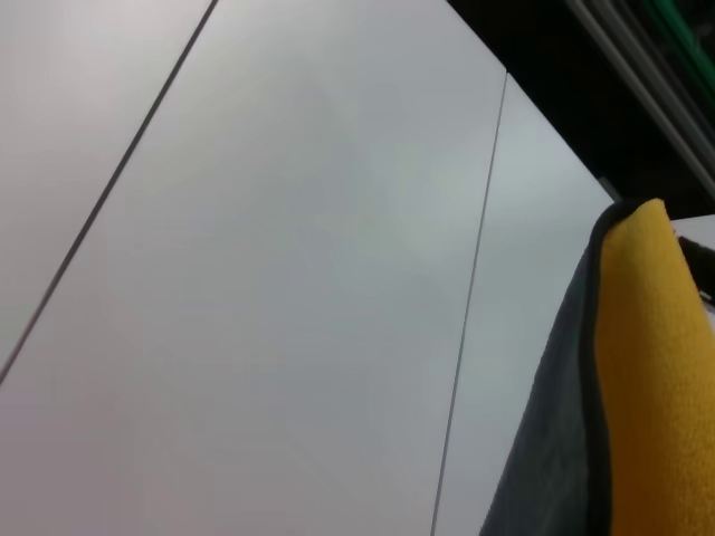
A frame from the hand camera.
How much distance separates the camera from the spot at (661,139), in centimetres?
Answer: 229.9 centimetres
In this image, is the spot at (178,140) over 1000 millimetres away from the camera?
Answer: no
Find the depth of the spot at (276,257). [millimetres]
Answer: 567 millimetres
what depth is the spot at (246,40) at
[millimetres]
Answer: 609 millimetres
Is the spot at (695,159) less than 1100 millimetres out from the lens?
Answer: no
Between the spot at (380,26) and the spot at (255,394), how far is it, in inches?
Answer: 17.7 inches
